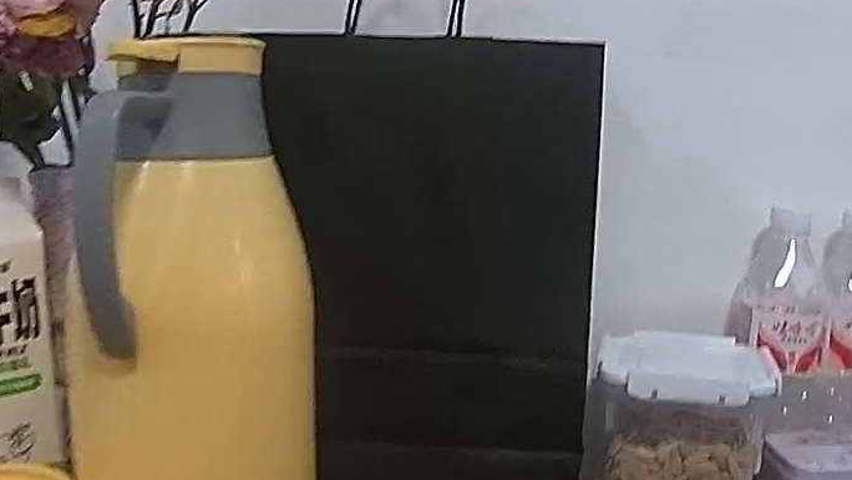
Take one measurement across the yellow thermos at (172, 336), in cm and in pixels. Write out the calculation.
Real size ≈ 13.4 cm
Opposite edges: (64, 345), (315, 326)
Size in pixels = √((315 − 64)² + (345 − 326)²) = 252 px
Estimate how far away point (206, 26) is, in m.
0.639
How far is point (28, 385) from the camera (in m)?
0.543
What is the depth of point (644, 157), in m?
0.672
